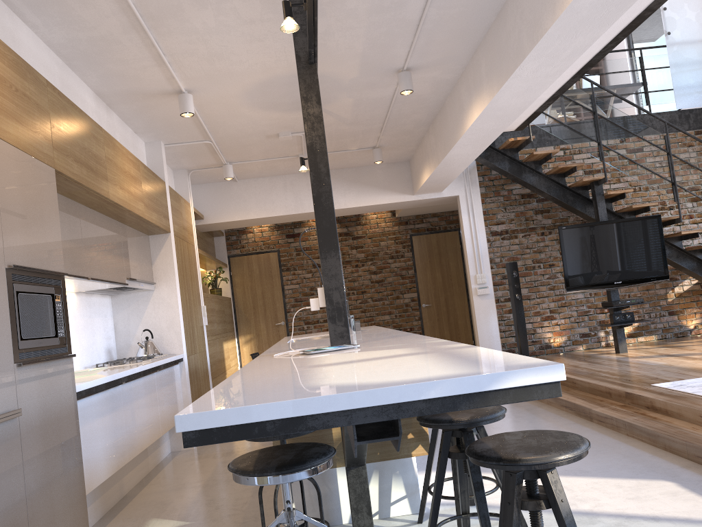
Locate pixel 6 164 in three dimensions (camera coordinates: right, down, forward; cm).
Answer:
(-150, -47, 264)

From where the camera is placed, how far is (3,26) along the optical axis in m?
3.10

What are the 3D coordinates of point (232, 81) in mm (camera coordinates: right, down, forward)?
(-884, -1423, 4520)

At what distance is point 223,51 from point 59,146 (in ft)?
4.27

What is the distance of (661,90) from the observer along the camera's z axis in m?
8.12

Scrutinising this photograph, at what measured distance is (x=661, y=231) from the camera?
690 centimetres

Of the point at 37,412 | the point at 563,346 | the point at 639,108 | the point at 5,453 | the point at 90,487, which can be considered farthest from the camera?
the point at 563,346

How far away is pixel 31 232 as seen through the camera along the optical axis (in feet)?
9.18

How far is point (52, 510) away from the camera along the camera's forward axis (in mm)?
2678

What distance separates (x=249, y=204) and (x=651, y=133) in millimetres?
4831

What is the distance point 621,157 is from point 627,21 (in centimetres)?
287

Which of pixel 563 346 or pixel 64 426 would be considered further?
pixel 563 346

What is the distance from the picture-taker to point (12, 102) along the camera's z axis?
277cm

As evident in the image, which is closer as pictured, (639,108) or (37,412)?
(37,412)

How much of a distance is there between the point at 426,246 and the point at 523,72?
5726 millimetres

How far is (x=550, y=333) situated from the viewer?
773 centimetres

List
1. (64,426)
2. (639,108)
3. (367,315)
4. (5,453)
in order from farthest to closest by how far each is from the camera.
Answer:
(367,315)
(639,108)
(64,426)
(5,453)

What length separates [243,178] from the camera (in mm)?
7569

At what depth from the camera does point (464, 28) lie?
4115 mm

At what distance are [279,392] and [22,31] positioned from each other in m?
2.97

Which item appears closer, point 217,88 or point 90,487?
point 90,487

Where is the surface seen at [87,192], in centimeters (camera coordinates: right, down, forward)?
(-162, -49, 374)

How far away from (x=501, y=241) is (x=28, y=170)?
6.01 meters
